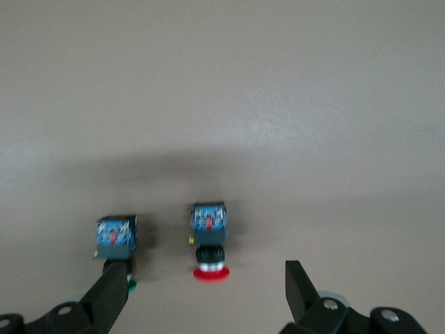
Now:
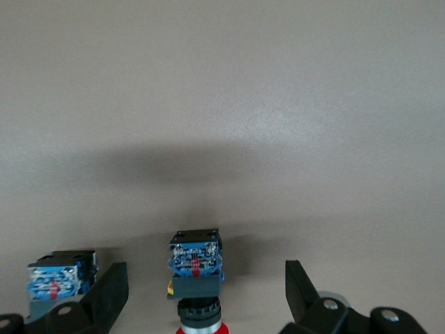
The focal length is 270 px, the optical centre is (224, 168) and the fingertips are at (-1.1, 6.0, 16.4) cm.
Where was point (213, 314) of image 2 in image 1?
[220, 256]
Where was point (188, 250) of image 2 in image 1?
[204, 213]
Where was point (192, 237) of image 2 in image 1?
[207, 205]
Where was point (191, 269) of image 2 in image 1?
[206, 225]
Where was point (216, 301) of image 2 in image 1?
[222, 249]
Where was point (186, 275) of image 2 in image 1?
[202, 230]
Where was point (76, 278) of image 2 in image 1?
[127, 231]
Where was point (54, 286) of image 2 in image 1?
[113, 236]
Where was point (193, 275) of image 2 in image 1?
[207, 230]
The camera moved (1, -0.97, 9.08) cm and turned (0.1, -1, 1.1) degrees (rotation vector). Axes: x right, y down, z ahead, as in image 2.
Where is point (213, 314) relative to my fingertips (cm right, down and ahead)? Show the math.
In image 1: (220, 256)
Lens distortion: small
Corrected for the turn = (220, 256) rotated by (-0.1, 1, -1.1) degrees = (226, 257)
Parallax in y = 257 - 314 = -57 px
Pixels from centre = 257 - 168 = 89 px
Depth = (focal length · move down - pixels from centre · move ahead) / parallax = (270 · (-0.97) - 89 · 9.08) / (-57) = (-261.9 - 808.12) / (-57) = -1070.02 / (-57) = 18.8 cm
Right of the camera = (x - centre x) · depth / focal length = (213 - 224) · 18.8 / 270 = -0.8 cm
Down from the camera = (y - centre y) · depth / focal length = (314 - 168) · 18.8 / 270 = 10.2 cm
Offset = (right, down, depth) - fingertips = (-0.8, 10.2, 18.8) - (-1.1, 6.0, 16.4) = (0.3, 4.2, 2.4) cm
Between the fingers? no
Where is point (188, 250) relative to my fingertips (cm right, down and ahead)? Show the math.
In image 1: (204, 213)
Lens distortion: small
Corrected for the turn = (204, 213) rotated by (-0.1, 1, -1.1) degrees = (210, 214)
Parallax in y = 214 - 250 = -36 px
Pixels from centre = 214 - 168 = 46 px
Depth = (focal length · move down - pixels from centre · move ahead) / parallax = (270 · (-0.97) - 46 · 9.08) / (-36) = (-261.9 - 417.68) / (-36) = -679.58 / (-36) = 18.9 cm
Right of the camera = (x - centre x) · depth / focal length = (188 - 224) · 18.9 / 270 = -2.5 cm
Down from the camera = (y - centre y) · depth / focal length = (250 - 168) · 18.9 / 270 = 5.7 cm
Offset = (right, down, depth) - fingertips = (-2.5, 5.7, 18.9) - (-1.1, 6.0, 16.4) = (-1.4, -0.3, 2.5) cm
Between the fingers? no
